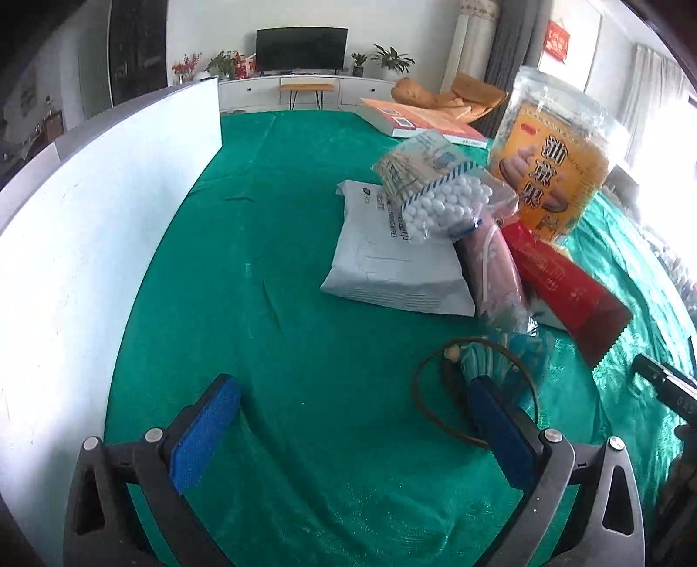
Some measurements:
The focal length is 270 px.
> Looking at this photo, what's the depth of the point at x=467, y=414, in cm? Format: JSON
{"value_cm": 11.8}
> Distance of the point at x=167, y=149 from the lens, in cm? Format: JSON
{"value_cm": 15.7}
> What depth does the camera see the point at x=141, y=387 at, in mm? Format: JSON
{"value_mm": 105}
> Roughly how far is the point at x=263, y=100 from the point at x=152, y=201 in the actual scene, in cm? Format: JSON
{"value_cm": 273.8}
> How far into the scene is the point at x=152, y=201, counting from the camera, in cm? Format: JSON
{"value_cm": 15.2}
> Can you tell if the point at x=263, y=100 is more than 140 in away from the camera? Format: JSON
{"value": false}
